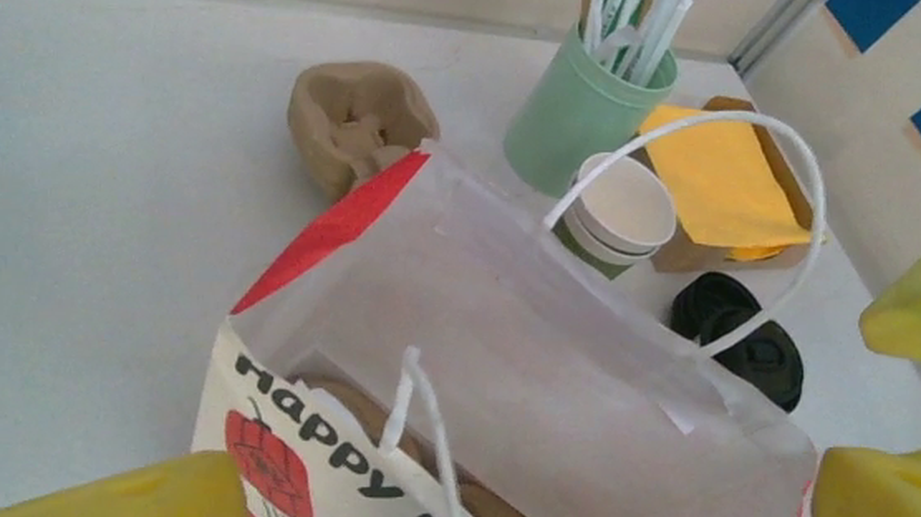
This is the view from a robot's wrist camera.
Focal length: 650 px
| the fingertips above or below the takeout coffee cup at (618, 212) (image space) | below |
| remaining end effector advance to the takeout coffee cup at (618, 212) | 15.3 inches |
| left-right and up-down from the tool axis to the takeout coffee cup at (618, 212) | 2.9 inches to the right, 4.9 inches down |
